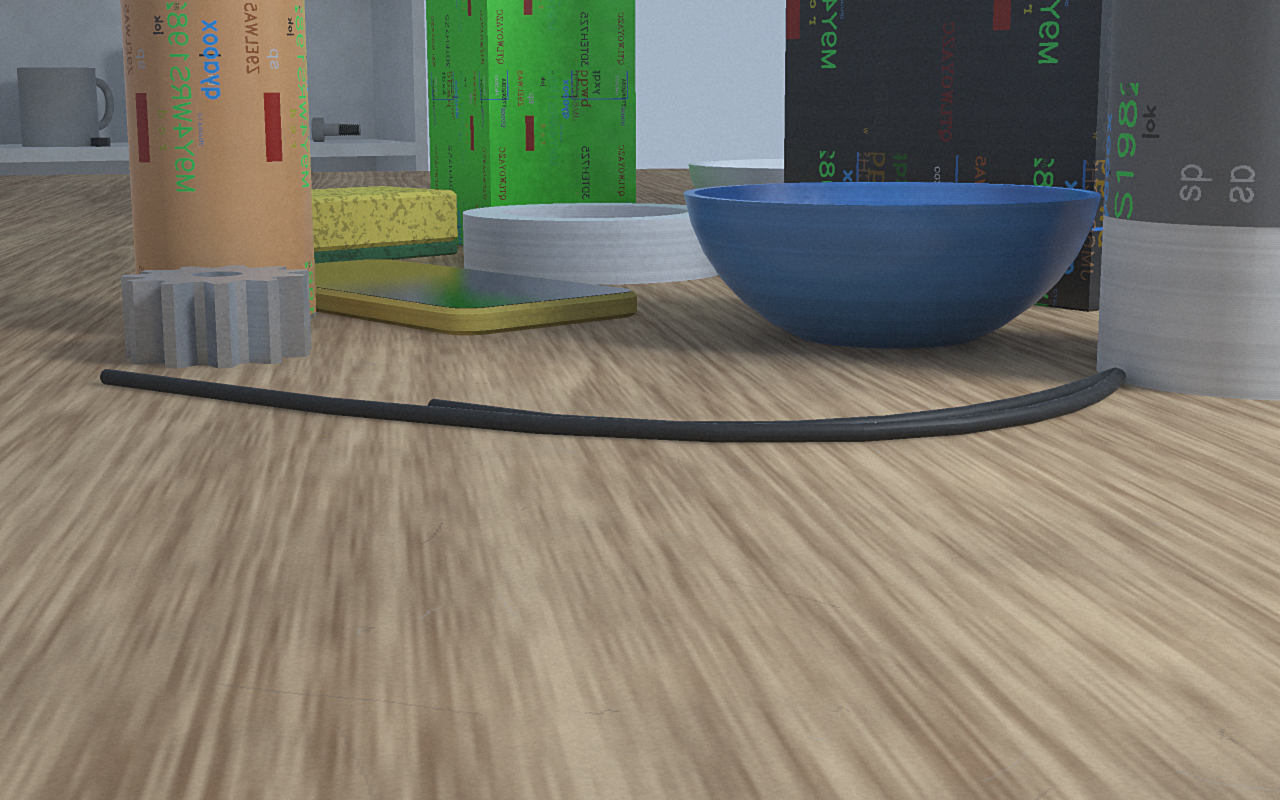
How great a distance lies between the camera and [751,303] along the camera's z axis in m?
0.48

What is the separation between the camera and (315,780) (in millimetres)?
176

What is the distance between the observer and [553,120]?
30.47 inches

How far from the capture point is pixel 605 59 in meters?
0.78

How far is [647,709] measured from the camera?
19.6 centimetres

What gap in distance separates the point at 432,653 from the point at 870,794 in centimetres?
6.7

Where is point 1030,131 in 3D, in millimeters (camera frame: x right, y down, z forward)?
(130, -89, 561)

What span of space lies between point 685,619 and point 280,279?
0.26 m

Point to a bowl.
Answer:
[890,255]

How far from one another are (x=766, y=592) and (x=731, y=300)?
1.147 feet

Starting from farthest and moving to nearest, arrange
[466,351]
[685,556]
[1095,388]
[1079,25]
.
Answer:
[1079,25], [466,351], [1095,388], [685,556]

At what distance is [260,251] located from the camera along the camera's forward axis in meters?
0.49

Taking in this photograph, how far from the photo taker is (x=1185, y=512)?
0.29 m

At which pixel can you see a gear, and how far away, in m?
[216, 316], 0.440 m

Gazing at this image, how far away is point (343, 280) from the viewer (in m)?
0.58

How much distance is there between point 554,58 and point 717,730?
24.15 inches

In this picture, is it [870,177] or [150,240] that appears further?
[870,177]

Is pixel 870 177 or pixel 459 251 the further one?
pixel 459 251

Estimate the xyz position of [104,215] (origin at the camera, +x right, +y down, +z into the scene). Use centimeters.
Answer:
(-32.4, -11.2, 101.8)
